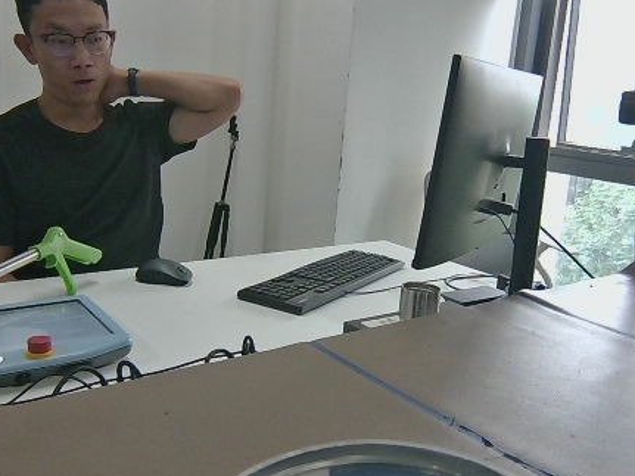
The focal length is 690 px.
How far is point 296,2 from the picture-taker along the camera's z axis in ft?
7.67

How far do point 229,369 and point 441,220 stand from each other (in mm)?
453

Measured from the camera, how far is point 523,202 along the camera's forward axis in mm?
1142

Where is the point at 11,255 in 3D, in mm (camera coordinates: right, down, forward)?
(-556, 32, 1264)

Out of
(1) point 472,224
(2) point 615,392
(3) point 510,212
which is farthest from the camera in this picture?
(3) point 510,212

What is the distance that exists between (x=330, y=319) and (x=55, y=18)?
68.9cm

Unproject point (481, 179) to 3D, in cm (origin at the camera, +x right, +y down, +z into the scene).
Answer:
(26.9, -9.7, 112.0)

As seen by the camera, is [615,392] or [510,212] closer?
[615,392]

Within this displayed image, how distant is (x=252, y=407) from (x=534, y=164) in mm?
704

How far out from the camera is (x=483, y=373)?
0.74 m

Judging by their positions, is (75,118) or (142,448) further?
(75,118)

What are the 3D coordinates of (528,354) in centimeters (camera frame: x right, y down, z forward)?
(25.3, 14.0, 81.4)

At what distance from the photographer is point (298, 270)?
53.93 inches

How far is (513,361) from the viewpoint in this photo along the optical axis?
2.570 feet

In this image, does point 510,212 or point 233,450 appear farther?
point 510,212

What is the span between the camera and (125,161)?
136.4cm

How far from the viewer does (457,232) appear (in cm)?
109.5

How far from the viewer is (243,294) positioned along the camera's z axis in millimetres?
1225

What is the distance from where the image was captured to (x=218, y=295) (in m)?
1.25

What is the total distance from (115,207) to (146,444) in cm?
87.7

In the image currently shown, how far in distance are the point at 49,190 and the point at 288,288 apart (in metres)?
0.47

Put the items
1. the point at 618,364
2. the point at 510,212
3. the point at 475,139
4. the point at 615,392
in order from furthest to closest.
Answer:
the point at 510,212 → the point at 475,139 → the point at 618,364 → the point at 615,392

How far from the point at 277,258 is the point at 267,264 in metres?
0.05
